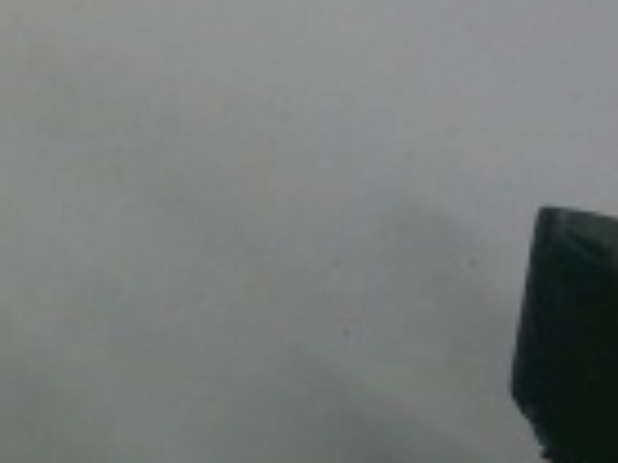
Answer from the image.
what is distance of pixel (x=284, y=257) to the camera

About 133 millimeters.

what is distance of pixel (x=139, y=257) to the camera

About 129 millimeters.

what is distance of pixel (x=355, y=6) to the camera

About 154 millimeters.

what is distance of pixel (x=161, y=288) to the camera

About 128 millimeters.

what is distance of pixel (x=553, y=24) to the camera

About 159 millimeters.

